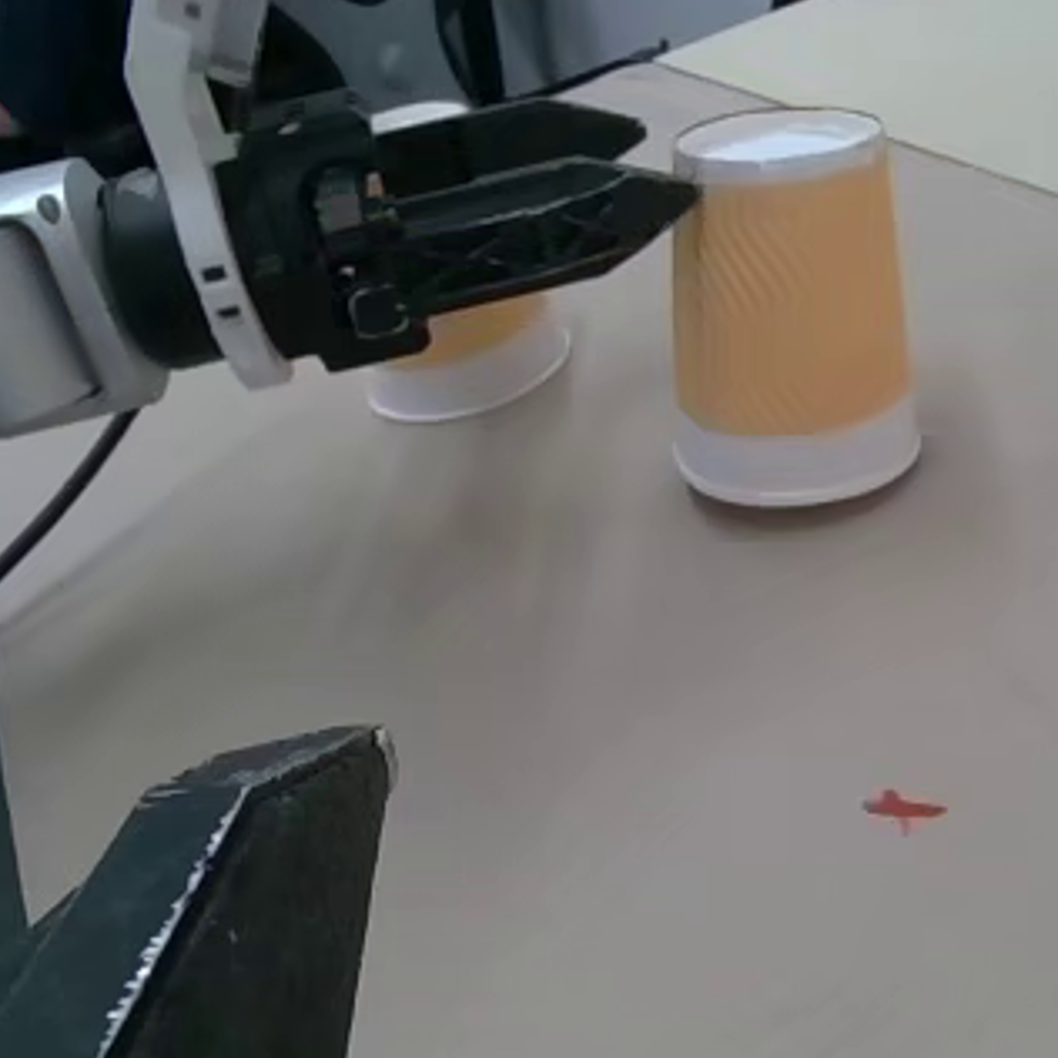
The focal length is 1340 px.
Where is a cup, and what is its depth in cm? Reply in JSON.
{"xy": [791, 316], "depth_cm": 32.4}
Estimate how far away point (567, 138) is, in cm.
36.5
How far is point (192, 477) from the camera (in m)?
0.451
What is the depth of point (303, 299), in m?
0.317
